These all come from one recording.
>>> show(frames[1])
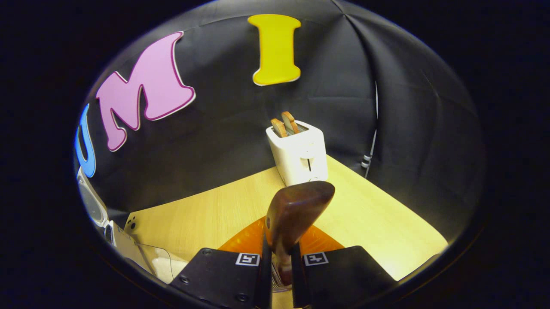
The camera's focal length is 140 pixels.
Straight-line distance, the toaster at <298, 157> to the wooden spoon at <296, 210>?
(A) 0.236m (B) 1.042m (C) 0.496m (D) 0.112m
A
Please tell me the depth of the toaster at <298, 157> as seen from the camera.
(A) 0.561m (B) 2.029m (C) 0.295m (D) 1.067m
C
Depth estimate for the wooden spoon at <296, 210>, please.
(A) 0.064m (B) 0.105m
A
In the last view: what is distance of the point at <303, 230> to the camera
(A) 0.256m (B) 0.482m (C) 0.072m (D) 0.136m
C
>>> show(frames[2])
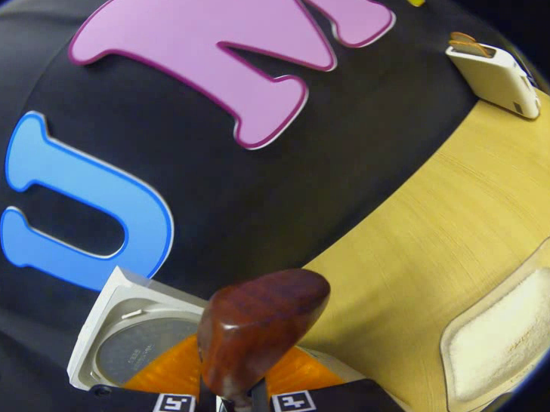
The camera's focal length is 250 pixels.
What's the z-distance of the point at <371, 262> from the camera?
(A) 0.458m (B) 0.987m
A
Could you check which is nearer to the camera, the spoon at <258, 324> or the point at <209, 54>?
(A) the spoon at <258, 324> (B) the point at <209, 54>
A
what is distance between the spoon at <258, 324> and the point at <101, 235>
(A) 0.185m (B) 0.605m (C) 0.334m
C
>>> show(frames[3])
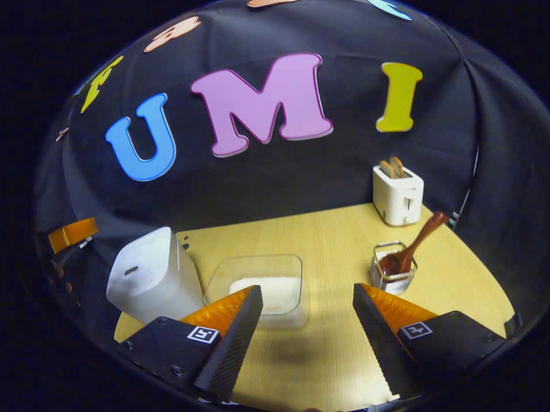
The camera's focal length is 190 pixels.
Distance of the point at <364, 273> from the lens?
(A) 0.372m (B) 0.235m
A
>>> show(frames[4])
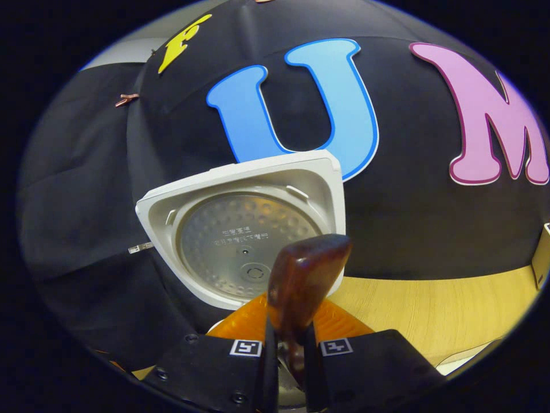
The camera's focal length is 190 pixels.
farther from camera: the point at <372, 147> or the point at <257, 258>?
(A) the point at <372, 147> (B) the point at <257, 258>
A
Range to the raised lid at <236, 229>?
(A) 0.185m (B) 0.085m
A
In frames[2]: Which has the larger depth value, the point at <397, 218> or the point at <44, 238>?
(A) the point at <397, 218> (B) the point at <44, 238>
A
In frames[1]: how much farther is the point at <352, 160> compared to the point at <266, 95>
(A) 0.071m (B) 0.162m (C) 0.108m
B
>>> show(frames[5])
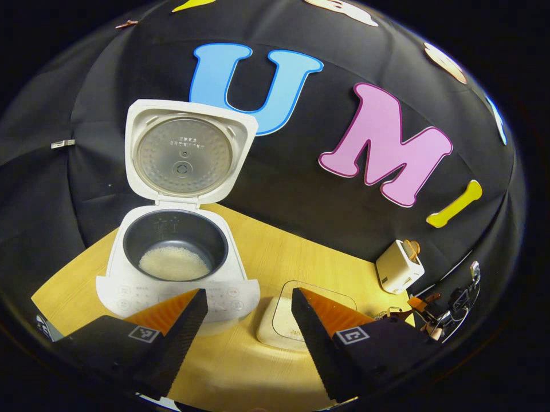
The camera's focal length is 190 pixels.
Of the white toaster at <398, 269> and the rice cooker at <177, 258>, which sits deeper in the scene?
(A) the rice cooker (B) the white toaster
B
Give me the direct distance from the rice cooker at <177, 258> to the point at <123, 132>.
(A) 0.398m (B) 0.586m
B
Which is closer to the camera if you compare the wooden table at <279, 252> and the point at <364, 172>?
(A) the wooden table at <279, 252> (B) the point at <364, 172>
B
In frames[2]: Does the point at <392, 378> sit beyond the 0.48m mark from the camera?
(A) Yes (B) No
B
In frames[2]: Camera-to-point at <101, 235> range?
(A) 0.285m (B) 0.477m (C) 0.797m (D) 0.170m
A
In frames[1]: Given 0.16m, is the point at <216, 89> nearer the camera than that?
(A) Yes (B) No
B
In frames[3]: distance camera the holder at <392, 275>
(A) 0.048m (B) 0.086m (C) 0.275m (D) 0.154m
C
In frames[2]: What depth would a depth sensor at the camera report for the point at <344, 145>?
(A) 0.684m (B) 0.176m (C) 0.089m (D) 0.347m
D
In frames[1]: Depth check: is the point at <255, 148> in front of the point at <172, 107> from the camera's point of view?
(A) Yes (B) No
B
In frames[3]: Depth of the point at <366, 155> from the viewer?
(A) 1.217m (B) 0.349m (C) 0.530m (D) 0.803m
C
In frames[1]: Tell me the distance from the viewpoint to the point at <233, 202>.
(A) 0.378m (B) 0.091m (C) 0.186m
A
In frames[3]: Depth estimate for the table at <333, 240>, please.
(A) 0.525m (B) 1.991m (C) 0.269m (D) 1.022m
A
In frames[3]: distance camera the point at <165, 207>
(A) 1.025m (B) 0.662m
B
